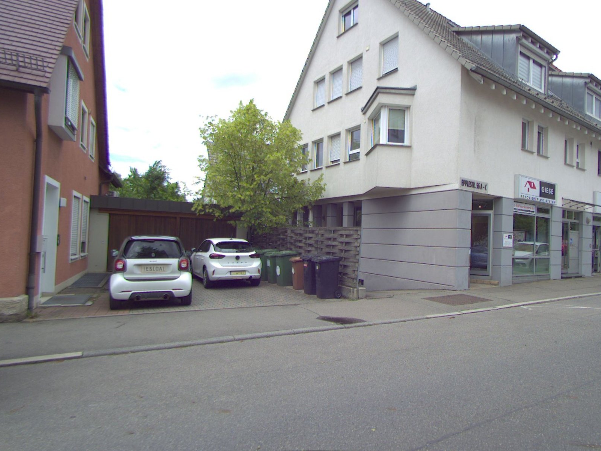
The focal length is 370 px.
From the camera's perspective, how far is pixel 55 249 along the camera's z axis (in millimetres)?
9575

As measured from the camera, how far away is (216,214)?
15431 millimetres

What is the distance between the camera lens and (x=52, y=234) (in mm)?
9272

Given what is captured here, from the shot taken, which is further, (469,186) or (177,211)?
(177,211)

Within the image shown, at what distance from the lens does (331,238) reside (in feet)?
34.2

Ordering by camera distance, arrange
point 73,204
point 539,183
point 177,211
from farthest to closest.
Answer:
point 177,211, point 539,183, point 73,204

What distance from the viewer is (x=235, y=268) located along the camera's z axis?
11.1 metres

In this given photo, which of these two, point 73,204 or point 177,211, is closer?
point 73,204

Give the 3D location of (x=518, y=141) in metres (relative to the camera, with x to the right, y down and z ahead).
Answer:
(7.75, -2.85, 12.77)

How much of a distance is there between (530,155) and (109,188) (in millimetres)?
17308

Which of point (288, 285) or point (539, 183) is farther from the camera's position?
point (539, 183)

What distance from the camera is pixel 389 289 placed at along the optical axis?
10553 mm

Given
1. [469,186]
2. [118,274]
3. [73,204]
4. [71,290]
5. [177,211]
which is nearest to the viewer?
[118,274]

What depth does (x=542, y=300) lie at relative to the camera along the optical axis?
9218 mm

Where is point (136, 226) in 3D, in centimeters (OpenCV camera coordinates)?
(-638, 5, 1477)

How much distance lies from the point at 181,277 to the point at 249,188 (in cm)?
626

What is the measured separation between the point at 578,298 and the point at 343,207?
28.7 ft

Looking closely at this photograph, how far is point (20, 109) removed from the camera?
6.79 meters

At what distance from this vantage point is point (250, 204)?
13.7 meters

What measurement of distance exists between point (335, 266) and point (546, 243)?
969cm

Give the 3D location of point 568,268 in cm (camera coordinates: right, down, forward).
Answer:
(1151, 178, 1532)

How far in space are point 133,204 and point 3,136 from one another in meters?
7.81

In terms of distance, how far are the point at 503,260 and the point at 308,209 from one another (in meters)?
11.2
